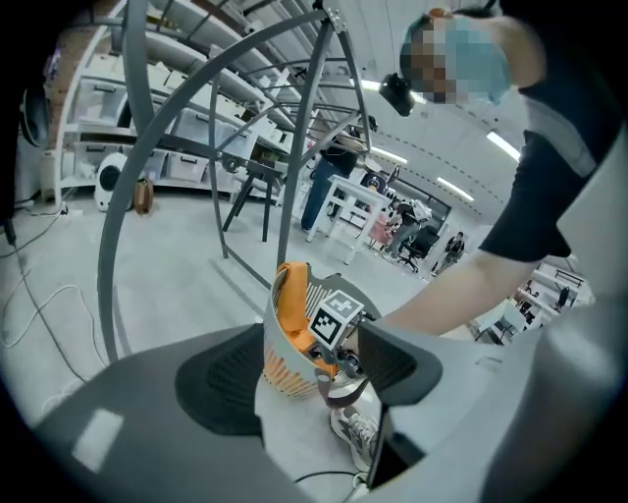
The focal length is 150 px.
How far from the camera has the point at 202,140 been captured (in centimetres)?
110.4

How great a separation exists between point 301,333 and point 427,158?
5020 mm

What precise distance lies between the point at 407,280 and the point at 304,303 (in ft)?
7.356

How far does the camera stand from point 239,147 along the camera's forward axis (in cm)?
148.2

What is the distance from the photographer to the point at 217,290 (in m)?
0.578

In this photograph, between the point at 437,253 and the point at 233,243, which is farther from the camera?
the point at 437,253

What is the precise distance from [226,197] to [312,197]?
1265mm

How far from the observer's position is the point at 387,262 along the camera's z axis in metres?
2.503

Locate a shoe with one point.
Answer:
(357, 432)

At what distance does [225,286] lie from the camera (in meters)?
0.621

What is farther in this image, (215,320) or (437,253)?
(437,253)

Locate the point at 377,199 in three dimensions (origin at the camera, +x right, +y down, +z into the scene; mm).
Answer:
(603, -480, 1296)

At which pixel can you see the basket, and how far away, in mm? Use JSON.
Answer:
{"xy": [280, 372], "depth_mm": 247}

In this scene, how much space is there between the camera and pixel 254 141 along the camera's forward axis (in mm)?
1594

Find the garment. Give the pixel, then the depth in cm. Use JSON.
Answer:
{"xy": [291, 295], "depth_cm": 42.9}

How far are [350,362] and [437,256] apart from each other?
6074 millimetres

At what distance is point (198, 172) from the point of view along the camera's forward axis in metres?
1.197

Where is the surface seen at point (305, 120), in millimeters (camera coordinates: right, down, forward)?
(-15, -250, 230)

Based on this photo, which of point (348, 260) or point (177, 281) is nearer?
point (177, 281)

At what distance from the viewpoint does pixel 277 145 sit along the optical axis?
1.969 metres
